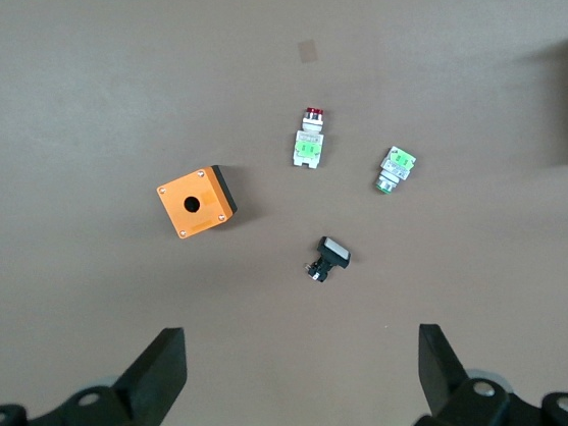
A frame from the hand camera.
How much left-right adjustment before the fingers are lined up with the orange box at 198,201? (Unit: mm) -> Left: 168 millimeters.
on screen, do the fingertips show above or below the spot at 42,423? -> Above.
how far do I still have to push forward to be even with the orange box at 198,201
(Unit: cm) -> 37.3 centimeters.
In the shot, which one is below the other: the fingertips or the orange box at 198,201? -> The fingertips.
